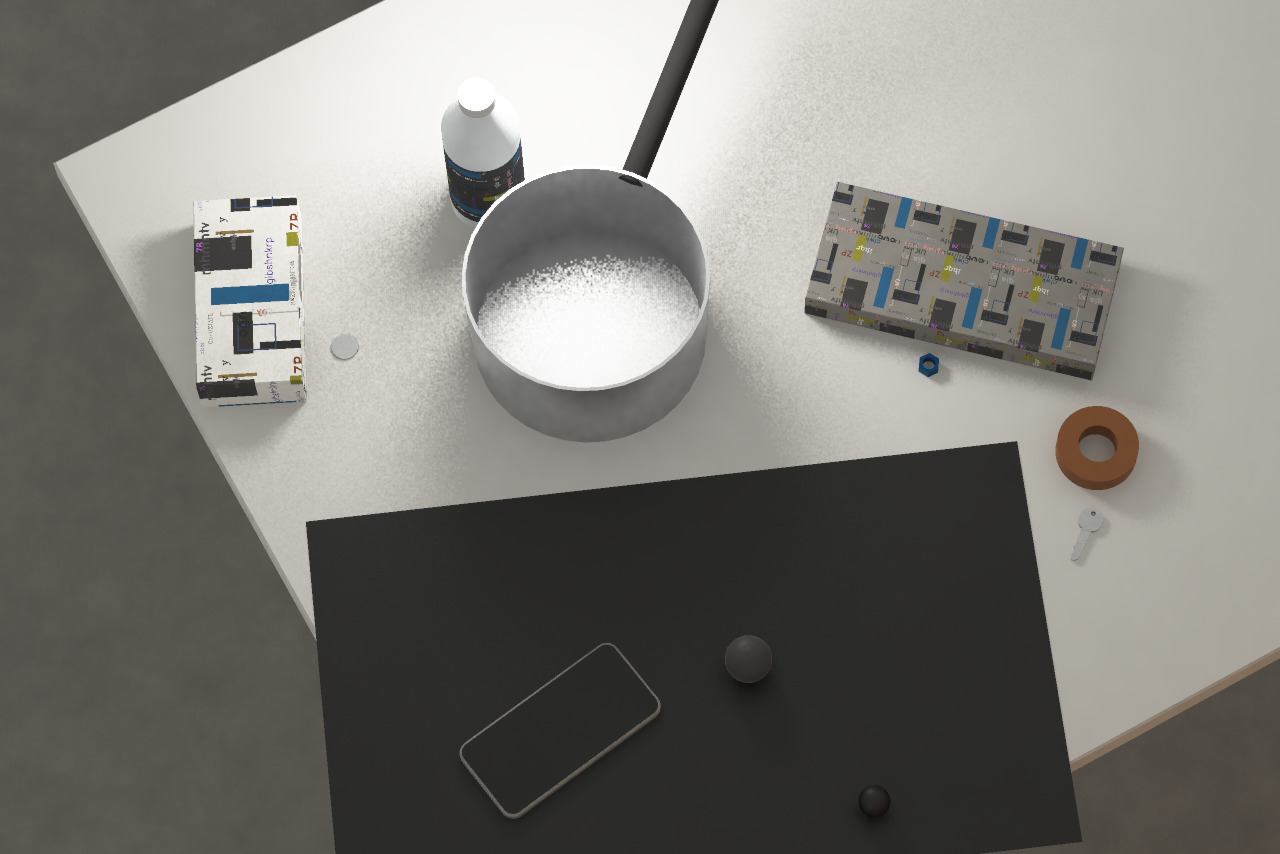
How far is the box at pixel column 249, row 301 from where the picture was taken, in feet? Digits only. 10.9
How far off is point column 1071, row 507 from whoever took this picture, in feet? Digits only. 10.8
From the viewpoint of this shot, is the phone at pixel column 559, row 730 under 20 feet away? yes
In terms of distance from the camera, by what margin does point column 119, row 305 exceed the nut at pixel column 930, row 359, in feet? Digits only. 3.5
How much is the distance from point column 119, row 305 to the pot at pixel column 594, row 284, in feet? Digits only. 3.8
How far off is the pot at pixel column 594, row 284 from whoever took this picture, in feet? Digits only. 11.1
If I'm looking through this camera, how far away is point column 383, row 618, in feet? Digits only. 10.7
